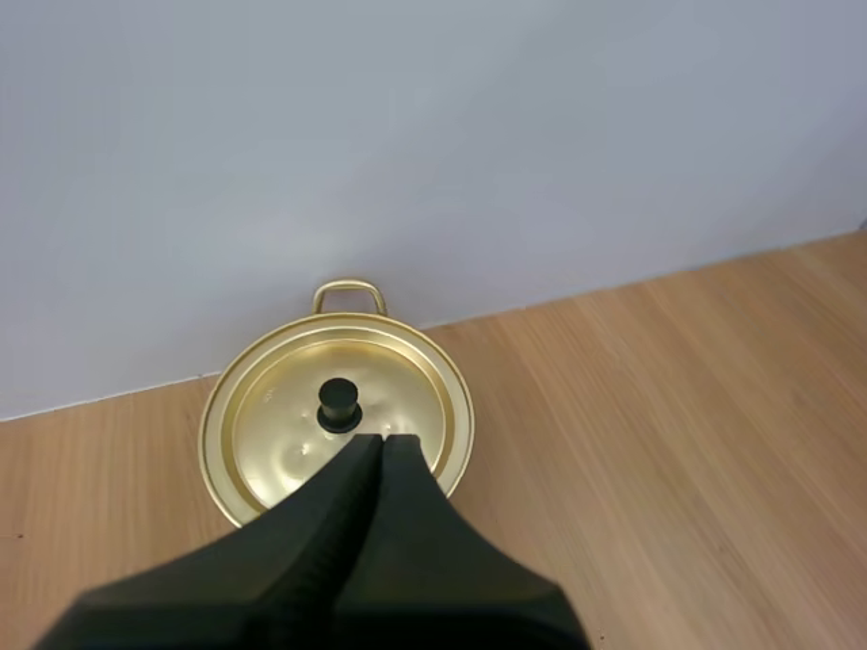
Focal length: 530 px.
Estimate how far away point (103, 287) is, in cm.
33.2
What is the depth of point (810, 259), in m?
0.588
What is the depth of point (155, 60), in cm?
24.1
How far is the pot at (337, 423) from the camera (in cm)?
34.1
